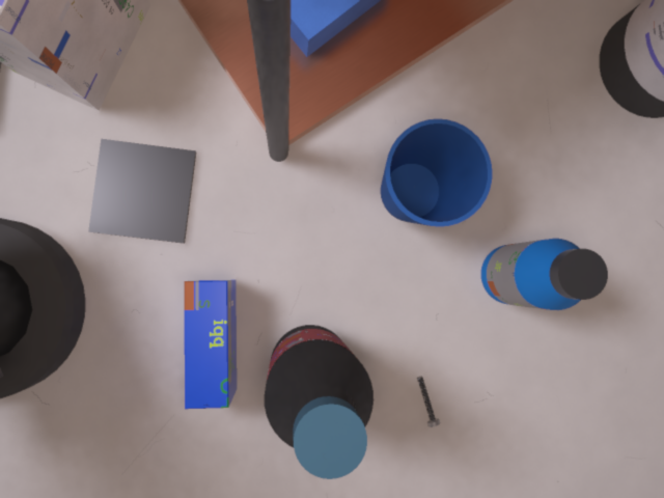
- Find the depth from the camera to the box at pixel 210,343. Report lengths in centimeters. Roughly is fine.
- 42 centimeters
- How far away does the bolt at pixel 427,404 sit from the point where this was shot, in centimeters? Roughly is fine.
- 49 centimeters
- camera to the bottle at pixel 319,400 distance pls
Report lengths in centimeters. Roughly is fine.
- 28 centimeters
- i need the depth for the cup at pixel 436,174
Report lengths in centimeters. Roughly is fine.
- 50 centimeters
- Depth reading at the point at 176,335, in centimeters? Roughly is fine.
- 49 centimeters
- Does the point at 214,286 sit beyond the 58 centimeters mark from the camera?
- no
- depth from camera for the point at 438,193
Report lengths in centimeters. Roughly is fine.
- 50 centimeters
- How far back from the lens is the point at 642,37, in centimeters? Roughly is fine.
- 46 centimeters
